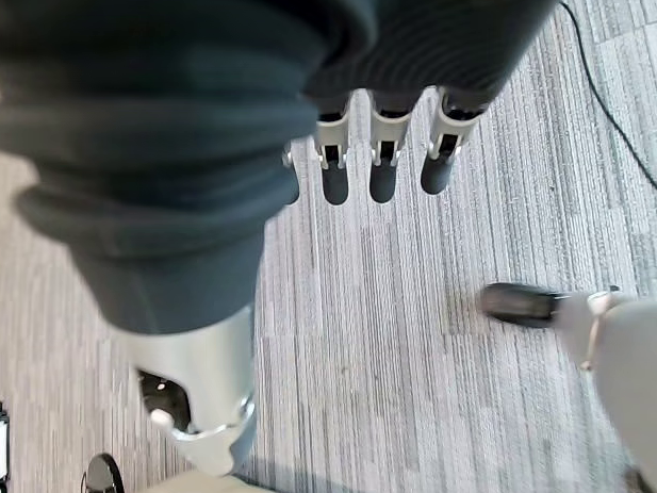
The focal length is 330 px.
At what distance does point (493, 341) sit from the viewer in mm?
590

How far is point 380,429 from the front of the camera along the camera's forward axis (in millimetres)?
685

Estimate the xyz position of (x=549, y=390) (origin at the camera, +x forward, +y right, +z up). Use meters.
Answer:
(0.537, 0.350, -0.228)

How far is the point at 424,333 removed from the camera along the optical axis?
0.659 metres

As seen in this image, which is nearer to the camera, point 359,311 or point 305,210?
point 359,311

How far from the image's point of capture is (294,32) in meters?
0.051

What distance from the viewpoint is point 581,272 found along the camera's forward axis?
53.7 cm

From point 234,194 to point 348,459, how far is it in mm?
820

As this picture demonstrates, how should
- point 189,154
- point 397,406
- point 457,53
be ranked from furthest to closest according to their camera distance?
1. point 397,406
2. point 457,53
3. point 189,154

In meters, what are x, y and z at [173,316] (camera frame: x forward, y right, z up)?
(0.054, -0.026, -0.012)

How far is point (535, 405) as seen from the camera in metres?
0.544

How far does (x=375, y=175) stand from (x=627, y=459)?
604 mm

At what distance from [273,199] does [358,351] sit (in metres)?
0.720

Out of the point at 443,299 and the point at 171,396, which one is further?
the point at 443,299

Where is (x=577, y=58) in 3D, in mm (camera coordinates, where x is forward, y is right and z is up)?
(582, 405, 306)

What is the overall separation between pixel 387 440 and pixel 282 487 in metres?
0.348

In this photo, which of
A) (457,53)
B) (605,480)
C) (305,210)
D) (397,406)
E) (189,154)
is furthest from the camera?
(305,210)

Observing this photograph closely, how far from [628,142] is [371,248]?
1.470 feet

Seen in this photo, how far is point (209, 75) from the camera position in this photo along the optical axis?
0.045 metres

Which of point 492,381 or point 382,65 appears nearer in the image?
point 382,65

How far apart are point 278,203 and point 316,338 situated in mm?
781

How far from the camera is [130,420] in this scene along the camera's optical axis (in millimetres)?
1355

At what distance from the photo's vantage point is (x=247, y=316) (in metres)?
0.069
